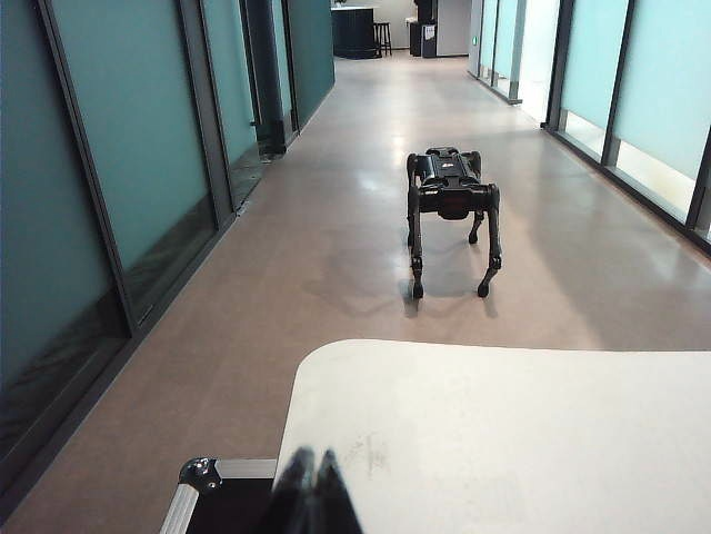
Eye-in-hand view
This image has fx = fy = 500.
depth of the point at (511, 221)
(Unit: meters)

2.73

Please identify which of the point at (560, 354) and the point at (190, 398) is nearest the camera.

point at (560, 354)

Checking: how far is the point at (106, 435) from my camera right now (meters)?

1.43

Based on this photo, what's the distance between the point at (424, 266) and the point at (190, 398) (meters)?

1.17

What distance separates the point at (170, 30) from the camera (meters)?

2.23

does the camera sit more than 5 m from the point at (424, 266)

no

How much distance separates the camera from the point at (103, 315) (meters)?

1.69

